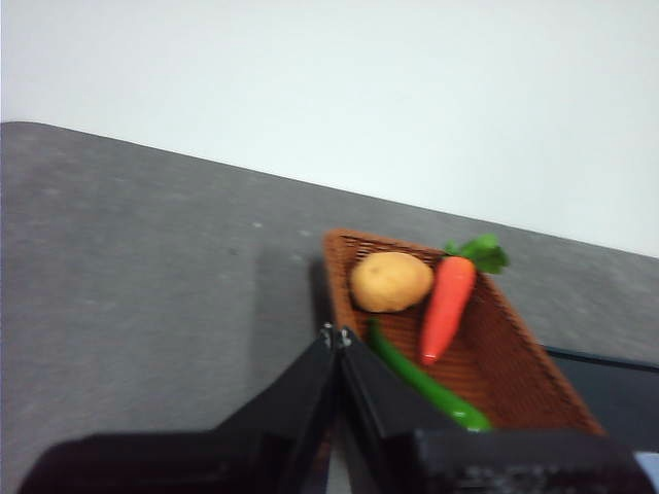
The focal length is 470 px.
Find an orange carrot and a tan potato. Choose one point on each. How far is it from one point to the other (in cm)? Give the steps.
Orange carrot: pixel (449, 308), depth ≈ 46.4 cm
Tan potato: pixel (390, 281), depth ≈ 45.8 cm
Gap across the image ≈ 6.5 cm
Depth gap = 46.4 − 45.8 = 0.6 cm
Distance = √(gap across the image² + depth gap²) = √(6.5² + 0.6²) = 6.5 cm
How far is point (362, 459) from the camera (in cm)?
8.8
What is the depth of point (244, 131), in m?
0.737
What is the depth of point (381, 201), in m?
0.819
